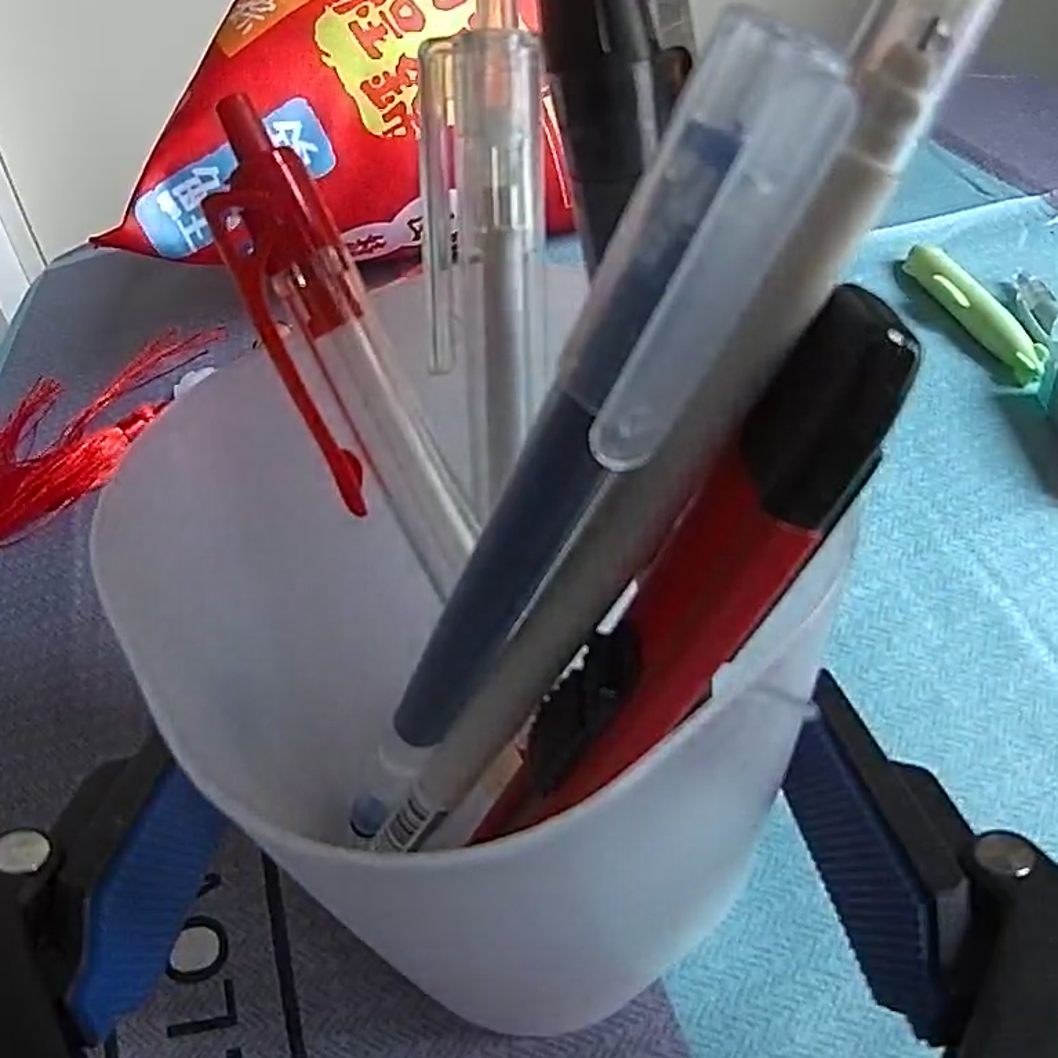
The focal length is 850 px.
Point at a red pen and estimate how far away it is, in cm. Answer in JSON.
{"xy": [796, 465], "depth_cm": 6.3}
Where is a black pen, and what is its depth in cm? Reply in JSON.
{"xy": [597, 48], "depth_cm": 6.9}
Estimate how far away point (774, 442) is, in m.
0.064
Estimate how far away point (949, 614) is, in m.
0.163
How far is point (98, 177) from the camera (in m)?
0.549
